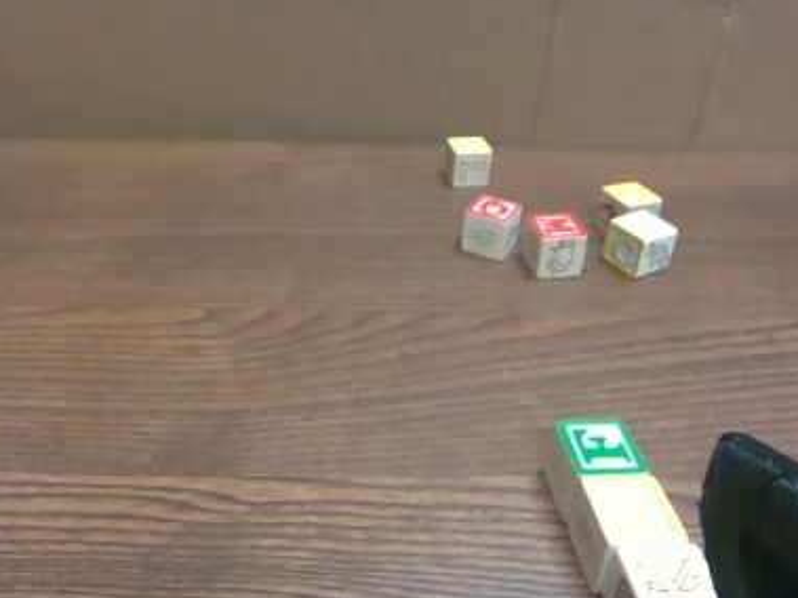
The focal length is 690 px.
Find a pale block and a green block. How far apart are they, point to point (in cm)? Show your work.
Pale block: at (552, 234), depth ≈ 42.2 cm
Green block: at (603, 451), depth ≈ 27.5 cm
Gap in the image plane ≈ 9.0 cm
Depth gap = 42.2 - 27.5 = 14.7 cm
Straight-line distance = √(gap in the image plane² + depth gap²) = √(9.0² + 14.7²) = 17.2 cm
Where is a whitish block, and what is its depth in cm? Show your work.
Position in the image: (491, 226)
Opposite edges: (482, 256), (500, 198)
Size in pixels = √((500 - 482)² + (256 - 198)²) = 61 px
Actual size ≈ 4.1 cm
Depth = focal length × actual size / size in pixels = 690 × 4.1 / 61 = 46.4 cm
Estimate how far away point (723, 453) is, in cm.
8.6
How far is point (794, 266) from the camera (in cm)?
45.1
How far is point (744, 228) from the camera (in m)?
0.496
